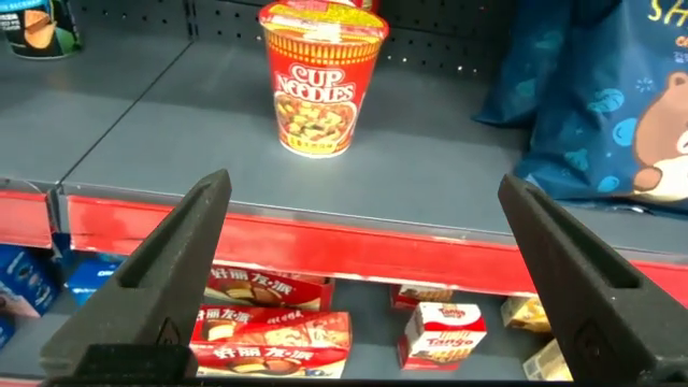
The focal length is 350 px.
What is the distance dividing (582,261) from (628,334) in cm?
1.9

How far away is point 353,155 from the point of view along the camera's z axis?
311mm

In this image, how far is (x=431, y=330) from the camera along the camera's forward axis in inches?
20.11

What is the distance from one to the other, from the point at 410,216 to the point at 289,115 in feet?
0.40

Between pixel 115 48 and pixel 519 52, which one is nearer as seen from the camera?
pixel 519 52

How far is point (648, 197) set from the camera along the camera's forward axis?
267 mm

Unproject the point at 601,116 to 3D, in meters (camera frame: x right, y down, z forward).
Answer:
(0.188, -0.055, 0.252)

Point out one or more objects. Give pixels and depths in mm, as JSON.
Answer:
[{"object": "cup", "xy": [318, 97], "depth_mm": 256}]

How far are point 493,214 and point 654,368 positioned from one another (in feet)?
0.73

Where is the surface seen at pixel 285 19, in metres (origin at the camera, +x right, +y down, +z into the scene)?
(-0.040, -0.121, 0.245)

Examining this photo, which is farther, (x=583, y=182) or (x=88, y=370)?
(x=583, y=182)

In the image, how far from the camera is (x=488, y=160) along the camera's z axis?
1.086 ft

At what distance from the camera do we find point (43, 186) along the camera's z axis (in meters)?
0.25

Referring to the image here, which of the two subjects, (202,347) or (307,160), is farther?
(202,347)

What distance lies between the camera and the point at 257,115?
0.34 meters

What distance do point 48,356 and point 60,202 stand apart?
23.8 cm

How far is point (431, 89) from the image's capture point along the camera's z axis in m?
0.43

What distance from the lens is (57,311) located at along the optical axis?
23.01 inches
